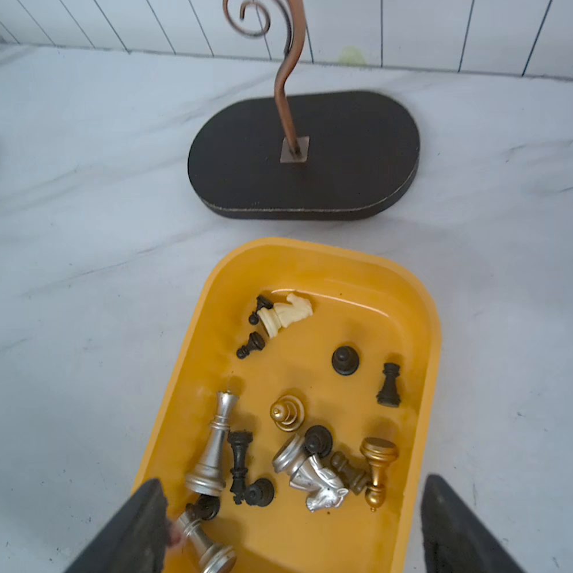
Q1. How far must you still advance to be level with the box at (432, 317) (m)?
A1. approximately 0.139 meters

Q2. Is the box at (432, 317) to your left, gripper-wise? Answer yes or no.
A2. no

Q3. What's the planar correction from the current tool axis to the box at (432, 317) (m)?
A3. 0.085 meters to the right, 0.036 meters down

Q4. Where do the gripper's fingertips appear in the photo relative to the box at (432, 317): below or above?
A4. below

